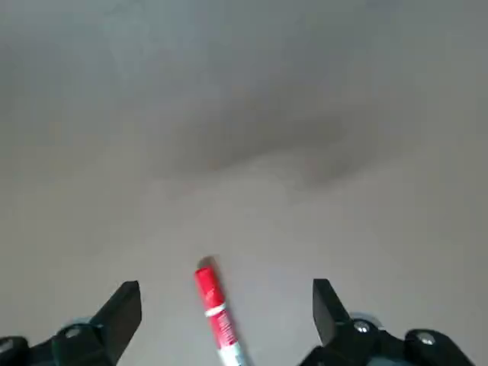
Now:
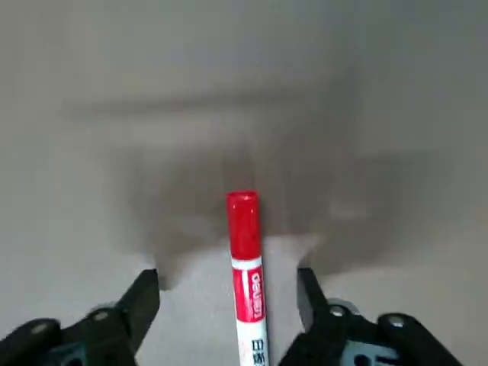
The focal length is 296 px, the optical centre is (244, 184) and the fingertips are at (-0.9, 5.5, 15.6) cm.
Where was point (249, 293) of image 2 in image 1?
[219, 329]
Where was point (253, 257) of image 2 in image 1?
[218, 305]
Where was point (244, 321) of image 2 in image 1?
[219, 348]
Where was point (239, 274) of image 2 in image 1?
[210, 316]
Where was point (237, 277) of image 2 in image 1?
[210, 318]
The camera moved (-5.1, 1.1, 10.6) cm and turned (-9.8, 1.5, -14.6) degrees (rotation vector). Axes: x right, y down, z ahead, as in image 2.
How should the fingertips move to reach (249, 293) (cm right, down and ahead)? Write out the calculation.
Match in image 1: (219, 329)
Lens distortion: small
With the camera's turn undone = (219, 329) rotated by (9.8, -1.5, 14.6) degrees = (186, 260)
Shift in x = 186 - 249 = -63 px
Pixels from centre = 186 - 244 = -58 px
Depth = (focal length × move right - pixels from centre × move ahead) / shift = (296 × (-5.1) - (-58) × 10.6) / (-63) = (-1509.6 - (-614.8)) / (-63) = -894.8 / (-63) = 14.2 cm
Right of the camera = (x - centre x) × depth / focal length = (249 - 244) × 14.2 / 296 = 0.2 cm
Down from the camera = (y - centre y) × depth / focal length = (293 - 184) × 14.2 / 296 = 5.2 cm
Offset = (right, down, depth) - fingertips = (0.2, 5.2, 14.2) - (-0.9, 5.5, 15.6) = (1.1, -0.3, -1.4) cm
Between the fingers? yes
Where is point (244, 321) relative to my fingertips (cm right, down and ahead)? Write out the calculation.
Match in image 1: (219, 348)
Lens distortion: small
With the camera's turn undone = (219, 348) rotated by (9.8, -1.5, 14.6) degrees = (182, 277)
Shift in x = 182 - 244 = -62 px
Pixels from centre = 182 - 244 = -62 px
Depth = (focal length × move right - pixels from centre × move ahead) / shift = (296 × (-5.1) - (-62) × 10.6) / (-62) = (-1509.6 - (-657.2)) / (-62) = -852.4 / (-62) = 13.7 cm
Right of the camera = (x - centre x) × depth / focal length = (244 - 244) × 13.7 / 296 = 0.0 cm
Down from the camera = (y - centre y) × depth / focal length = (321 - 184) × 13.7 / 296 = 6.3 cm
Offset = (right, down, depth) - fingertips = (0.0, 6.3, 13.7) - (-0.9, 5.5, 15.6) = (0.9, 0.8, -1.9) cm
Between the fingers? yes
